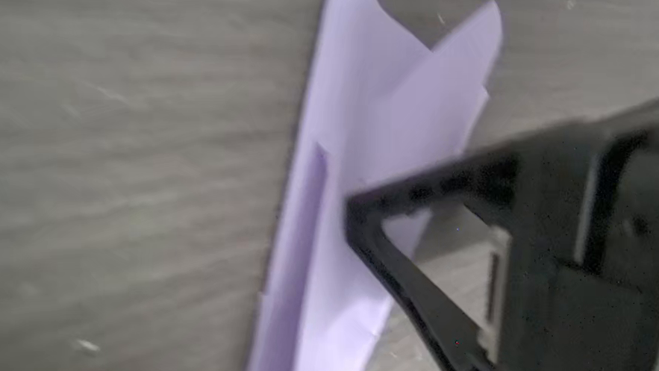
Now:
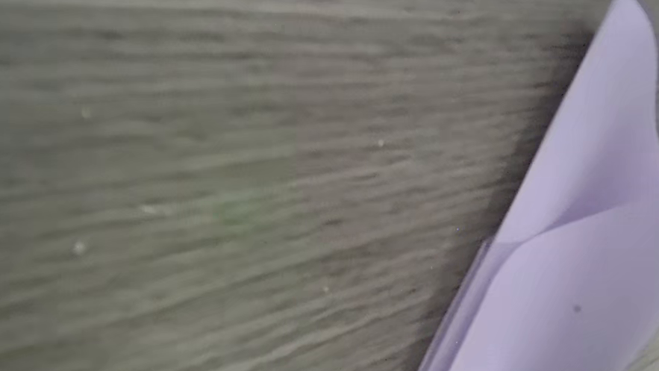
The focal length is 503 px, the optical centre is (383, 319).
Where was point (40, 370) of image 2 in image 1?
[54, 173]
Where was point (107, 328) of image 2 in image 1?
[90, 156]
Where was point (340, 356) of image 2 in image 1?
[239, 199]
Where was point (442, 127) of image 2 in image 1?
[292, 65]
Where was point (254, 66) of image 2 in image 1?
[165, 22]
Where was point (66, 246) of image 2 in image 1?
[65, 108]
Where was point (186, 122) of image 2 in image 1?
[128, 49]
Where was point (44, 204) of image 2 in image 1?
[53, 84]
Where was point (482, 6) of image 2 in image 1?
out of view
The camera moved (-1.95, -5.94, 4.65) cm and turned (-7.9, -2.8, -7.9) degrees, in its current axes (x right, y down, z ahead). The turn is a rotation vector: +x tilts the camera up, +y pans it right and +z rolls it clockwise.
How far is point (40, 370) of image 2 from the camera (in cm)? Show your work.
Match in image 1: (54, 173)
Lens distortion: small, but non-square pixels can throw off triangulation
Estimated depth ≈ 6.0 cm
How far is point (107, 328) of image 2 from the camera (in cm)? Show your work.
Match in image 1: (90, 156)
Lens distortion: small, but non-square pixels can throw off triangulation
Estimated depth ≈ 6.4 cm
